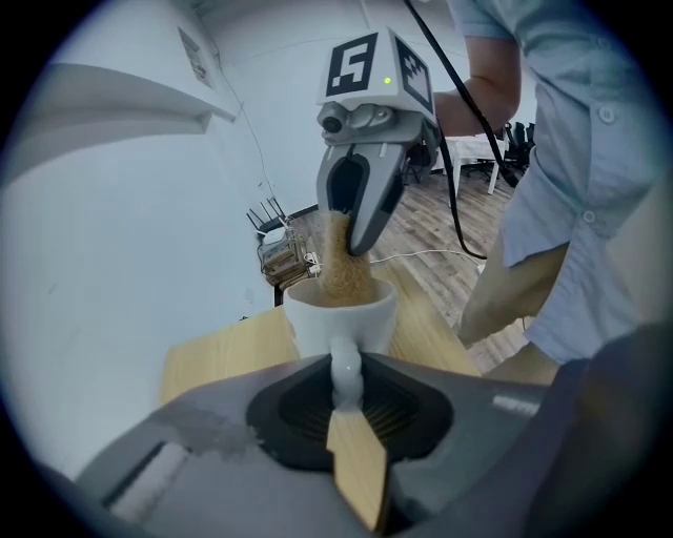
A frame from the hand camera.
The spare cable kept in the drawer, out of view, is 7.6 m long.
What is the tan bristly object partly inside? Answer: A white mug
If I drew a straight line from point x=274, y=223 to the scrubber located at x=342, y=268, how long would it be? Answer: 134.8 cm
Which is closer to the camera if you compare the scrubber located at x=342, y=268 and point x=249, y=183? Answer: the scrubber located at x=342, y=268
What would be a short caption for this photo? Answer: Scrubbing a white mug with grippers
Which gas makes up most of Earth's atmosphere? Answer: Nitrogen
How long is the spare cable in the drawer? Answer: 7.6 m
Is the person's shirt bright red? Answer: No
